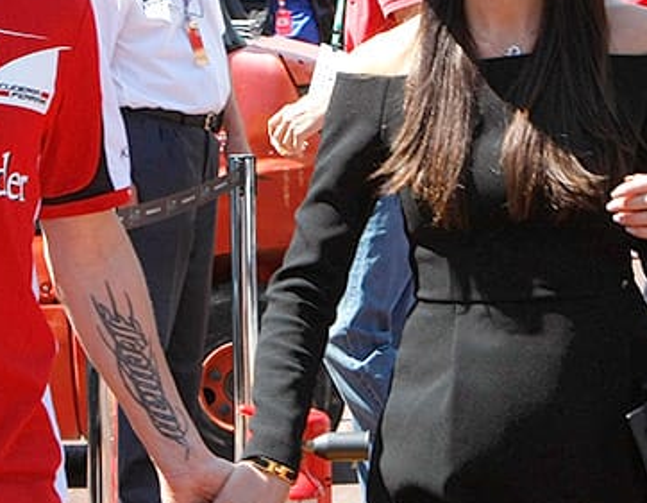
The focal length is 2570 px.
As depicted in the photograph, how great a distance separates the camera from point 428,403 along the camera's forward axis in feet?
12.7

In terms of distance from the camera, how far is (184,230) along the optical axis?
26.8 ft

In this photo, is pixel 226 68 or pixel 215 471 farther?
pixel 226 68

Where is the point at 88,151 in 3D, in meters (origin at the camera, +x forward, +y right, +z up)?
(3.65, -0.33, 0.14)

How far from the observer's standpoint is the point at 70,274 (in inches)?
149

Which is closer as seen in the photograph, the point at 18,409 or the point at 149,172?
the point at 18,409

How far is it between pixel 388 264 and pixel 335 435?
1063mm

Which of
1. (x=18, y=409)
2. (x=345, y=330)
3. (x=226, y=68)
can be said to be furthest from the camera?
(x=226, y=68)

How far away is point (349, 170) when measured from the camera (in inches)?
158

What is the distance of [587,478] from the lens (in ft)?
12.6

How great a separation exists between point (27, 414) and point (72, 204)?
1.23 feet

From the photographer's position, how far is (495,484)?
3.84 meters

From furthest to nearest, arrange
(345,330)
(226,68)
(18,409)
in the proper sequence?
(226,68) > (345,330) > (18,409)

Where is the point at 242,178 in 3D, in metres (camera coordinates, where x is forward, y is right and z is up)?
(7.55, -0.24, 0.21)

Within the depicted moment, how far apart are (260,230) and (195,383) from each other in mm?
1075

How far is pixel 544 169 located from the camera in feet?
12.6

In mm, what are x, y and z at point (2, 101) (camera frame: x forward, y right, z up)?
(3451, -432, 202)

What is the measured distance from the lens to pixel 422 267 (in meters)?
3.93

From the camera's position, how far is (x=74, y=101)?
360cm

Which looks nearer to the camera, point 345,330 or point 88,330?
point 88,330

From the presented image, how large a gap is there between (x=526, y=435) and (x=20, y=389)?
2.67 ft

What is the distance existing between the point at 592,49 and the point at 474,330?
0.47 meters

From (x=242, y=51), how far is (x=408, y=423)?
18.8 ft
